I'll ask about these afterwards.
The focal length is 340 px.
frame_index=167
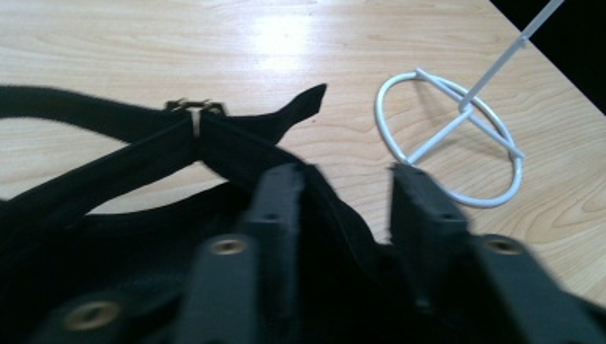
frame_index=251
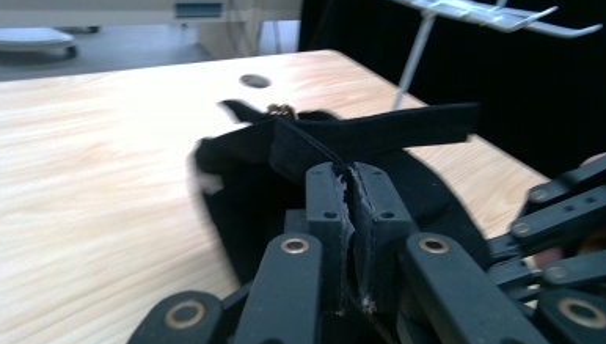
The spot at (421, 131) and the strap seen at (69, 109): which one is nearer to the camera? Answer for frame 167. strap seen at (69, 109)
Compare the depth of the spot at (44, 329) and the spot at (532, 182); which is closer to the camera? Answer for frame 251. spot at (44, 329)
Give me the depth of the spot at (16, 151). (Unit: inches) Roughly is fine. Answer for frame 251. 13
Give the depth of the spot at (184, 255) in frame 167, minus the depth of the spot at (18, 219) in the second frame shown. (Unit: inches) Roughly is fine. -5
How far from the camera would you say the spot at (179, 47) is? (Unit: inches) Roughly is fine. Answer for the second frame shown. 76
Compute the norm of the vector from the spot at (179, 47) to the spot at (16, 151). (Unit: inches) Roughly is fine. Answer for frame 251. 70
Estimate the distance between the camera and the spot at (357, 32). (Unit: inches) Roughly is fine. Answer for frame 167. 13
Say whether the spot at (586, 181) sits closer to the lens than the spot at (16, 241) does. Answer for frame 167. no
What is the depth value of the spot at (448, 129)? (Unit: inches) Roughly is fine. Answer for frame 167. 10
